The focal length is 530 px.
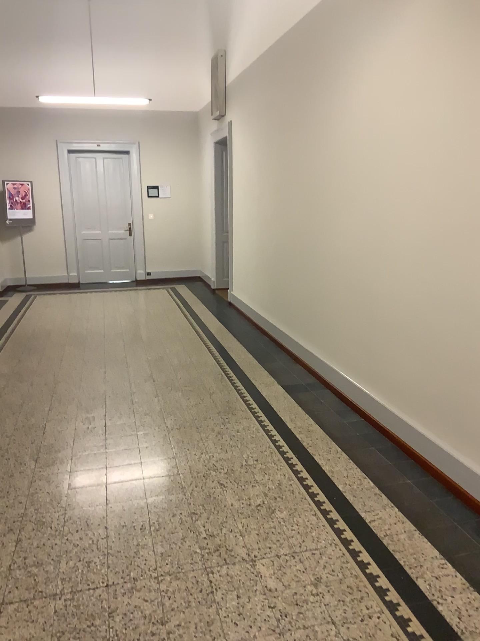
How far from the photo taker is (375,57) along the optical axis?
11.1 feet

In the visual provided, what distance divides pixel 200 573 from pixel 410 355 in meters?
1.75

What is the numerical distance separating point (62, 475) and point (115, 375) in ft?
5.47

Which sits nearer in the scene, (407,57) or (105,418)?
(407,57)

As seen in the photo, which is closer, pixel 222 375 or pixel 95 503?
pixel 95 503

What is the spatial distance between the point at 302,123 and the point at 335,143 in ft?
2.44

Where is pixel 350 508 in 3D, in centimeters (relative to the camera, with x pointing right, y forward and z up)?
(55, 262, -96)

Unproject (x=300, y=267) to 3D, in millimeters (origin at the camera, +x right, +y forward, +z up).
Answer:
(560, 4879, 417)

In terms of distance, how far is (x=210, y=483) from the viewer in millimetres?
2889

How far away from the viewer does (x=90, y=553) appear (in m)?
2.31

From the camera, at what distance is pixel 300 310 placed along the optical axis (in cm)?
497

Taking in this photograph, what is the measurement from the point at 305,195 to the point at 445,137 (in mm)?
2007

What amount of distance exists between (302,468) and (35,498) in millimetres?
1445

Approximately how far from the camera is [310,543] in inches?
93.5

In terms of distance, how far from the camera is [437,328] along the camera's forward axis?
2904 millimetres

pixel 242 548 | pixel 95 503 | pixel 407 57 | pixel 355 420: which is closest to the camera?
pixel 242 548

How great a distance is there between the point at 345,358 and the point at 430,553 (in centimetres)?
194

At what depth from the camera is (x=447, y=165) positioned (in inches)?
107

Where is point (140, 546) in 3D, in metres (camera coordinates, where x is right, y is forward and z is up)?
(-0.44, 2.36, -1.03)

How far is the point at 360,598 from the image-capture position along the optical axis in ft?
6.72

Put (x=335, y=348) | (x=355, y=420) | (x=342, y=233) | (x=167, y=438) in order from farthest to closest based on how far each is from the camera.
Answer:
1. (x=335, y=348)
2. (x=342, y=233)
3. (x=355, y=420)
4. (x=167, y=438)

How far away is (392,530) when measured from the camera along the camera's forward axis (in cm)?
244

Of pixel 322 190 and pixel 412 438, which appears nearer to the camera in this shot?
pixel 412 438
